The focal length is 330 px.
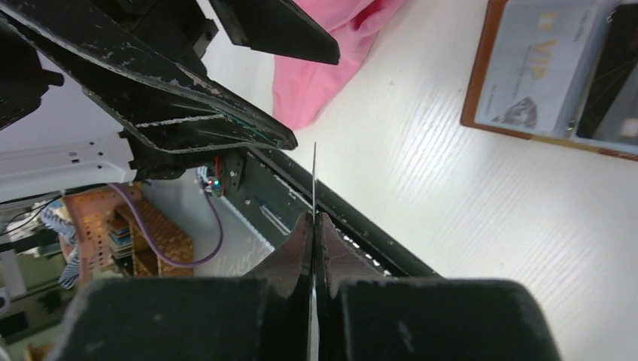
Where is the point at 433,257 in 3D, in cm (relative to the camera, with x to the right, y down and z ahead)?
(12.2, 8.0, 34.1)

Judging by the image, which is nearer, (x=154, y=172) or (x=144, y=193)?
(x=154, y=172)

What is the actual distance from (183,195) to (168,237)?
0.098 metres

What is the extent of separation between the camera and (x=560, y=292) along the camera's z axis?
0.878 ft

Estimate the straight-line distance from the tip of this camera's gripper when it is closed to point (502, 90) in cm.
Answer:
20.4

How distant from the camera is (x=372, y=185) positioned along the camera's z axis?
1.231 feet

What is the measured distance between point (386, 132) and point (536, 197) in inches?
5.90

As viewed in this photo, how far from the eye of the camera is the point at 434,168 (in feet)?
1.050

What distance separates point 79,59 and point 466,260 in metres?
0.332

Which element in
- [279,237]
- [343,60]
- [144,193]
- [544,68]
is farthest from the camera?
[144,193]

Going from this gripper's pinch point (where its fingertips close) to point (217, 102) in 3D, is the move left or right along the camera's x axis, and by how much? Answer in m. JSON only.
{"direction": "left", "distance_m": 0.042}

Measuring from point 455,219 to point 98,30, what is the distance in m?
0.306

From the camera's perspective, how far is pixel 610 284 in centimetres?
24.4

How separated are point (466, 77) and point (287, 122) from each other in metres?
0.231

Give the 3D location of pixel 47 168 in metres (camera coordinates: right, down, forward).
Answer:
(-0.328, -0.016, 0.392)

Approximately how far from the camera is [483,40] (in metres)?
0.263

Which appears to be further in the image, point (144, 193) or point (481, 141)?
point (144, 193)

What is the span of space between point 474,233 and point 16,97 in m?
0.370

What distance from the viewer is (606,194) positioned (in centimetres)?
23.5

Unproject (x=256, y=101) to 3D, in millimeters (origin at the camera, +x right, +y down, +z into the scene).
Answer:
(-91, -120, 483)

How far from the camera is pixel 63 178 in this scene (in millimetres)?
403

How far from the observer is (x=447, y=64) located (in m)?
0.291

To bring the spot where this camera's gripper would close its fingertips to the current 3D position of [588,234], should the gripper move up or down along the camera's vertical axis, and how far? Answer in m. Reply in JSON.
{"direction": "down", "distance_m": 0.024}

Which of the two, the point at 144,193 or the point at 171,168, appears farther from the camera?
the point at 144,193

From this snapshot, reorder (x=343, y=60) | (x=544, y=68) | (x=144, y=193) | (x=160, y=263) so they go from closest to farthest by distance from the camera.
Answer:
(x=544, y=68) < (x=343, y=60) < (x=160, y=263) < (x=144, y=193)

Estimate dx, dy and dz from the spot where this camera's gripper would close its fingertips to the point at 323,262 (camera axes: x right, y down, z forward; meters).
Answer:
(0.003, 0.005, -0.061)

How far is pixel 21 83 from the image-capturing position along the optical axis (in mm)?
201
